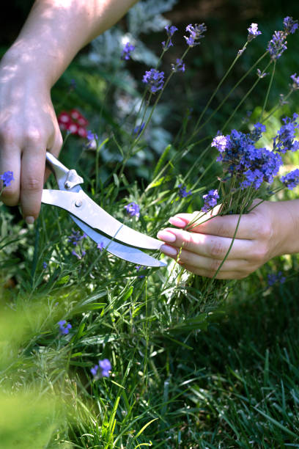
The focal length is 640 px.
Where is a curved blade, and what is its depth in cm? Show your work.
Location: (97, 217)
Edges: (43, 191), (159, 248)
Span in pixels = √((159 - 43)² + (248 - 191)²) = 129 px
Real span ≈ 11.1 cm
Distance = focal length · real span / span in pixels = 640 · 11.1 / 129 = 55.1 cm
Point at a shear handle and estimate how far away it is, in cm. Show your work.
Location: (63, 173)
Edges: (45, 153), (77, 190)
Span in pixels = √((77 - 45)² + (190 - 153)²) = 49 px
Real span ≈ 4.2 cm
Distance = focal length · real span / span in pixels = 640 · 4.2 / 49 = 54.9 cm
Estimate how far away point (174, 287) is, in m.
0.576
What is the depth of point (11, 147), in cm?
51.0
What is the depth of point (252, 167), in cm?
48.6
